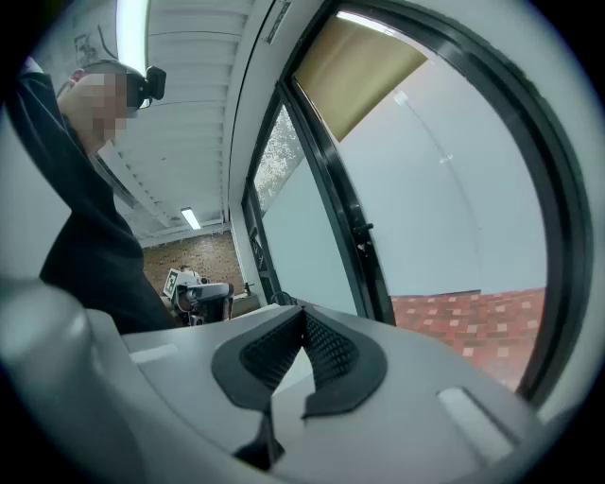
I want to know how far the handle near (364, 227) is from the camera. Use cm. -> 63.6 centimetres
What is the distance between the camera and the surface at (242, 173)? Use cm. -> 215.0 centimetres
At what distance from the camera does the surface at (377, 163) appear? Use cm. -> 52.6 centimetres
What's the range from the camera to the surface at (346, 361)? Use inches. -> 2.5 inches
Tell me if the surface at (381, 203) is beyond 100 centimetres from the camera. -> no
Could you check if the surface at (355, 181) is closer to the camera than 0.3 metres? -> no
